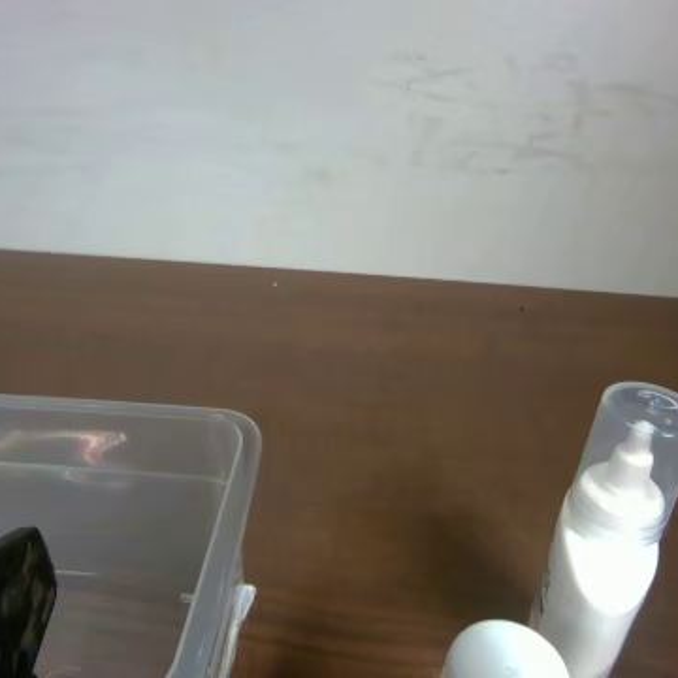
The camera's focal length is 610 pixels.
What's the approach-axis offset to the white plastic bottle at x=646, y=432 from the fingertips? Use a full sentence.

The approach-axis offset between the TCP and the white plastic bottle at x=646, y=432 is 8.2 centimeters.

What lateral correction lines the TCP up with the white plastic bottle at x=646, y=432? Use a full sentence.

Lining my fingers up with the white plastic bottle at x=646, y=432 takes a sideways move of 8.9 centimeters to the right.

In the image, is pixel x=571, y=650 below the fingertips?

Yes.

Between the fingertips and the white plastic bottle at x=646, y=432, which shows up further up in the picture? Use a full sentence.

The white plastic bottle at x=646, y=432 is further up in the picture.

